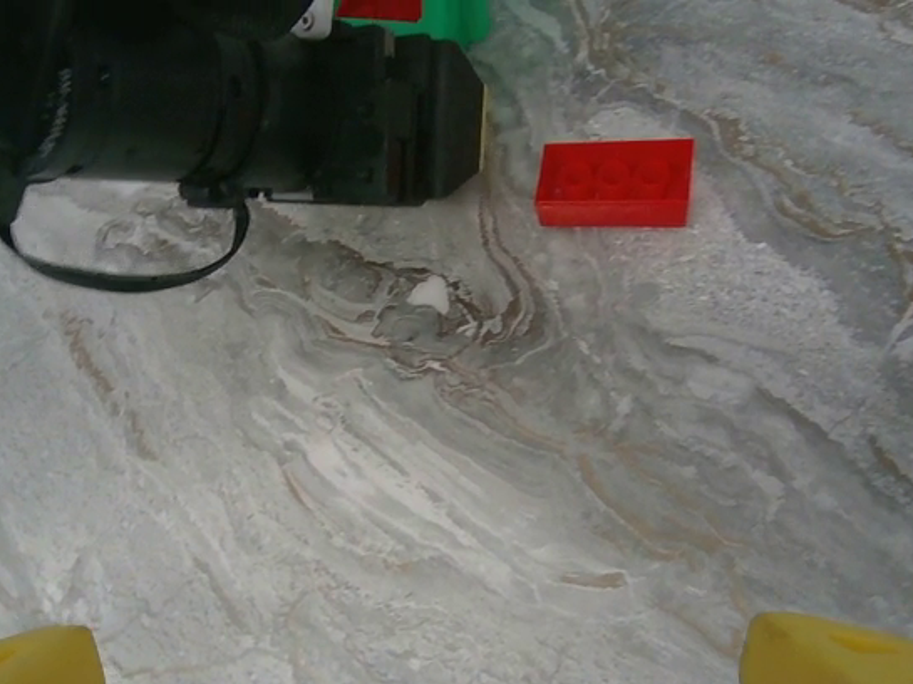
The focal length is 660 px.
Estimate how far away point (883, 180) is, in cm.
26.6
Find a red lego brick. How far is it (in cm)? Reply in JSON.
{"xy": [630, 183], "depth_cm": 27.2}
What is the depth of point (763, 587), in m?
0.234
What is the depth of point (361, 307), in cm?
32.4
